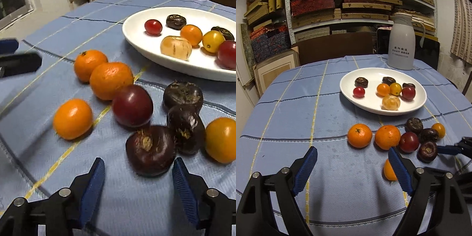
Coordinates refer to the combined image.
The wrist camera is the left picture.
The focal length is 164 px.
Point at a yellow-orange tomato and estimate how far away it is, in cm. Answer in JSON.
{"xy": [224, 140], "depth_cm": 11.1}
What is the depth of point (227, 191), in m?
0.110
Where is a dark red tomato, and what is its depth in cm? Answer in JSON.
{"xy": [132, 105], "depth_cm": 13.6}
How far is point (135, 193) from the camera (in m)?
0.118
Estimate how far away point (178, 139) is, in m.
0.121
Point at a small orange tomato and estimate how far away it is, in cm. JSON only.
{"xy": [72, 118], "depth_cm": 13.5}
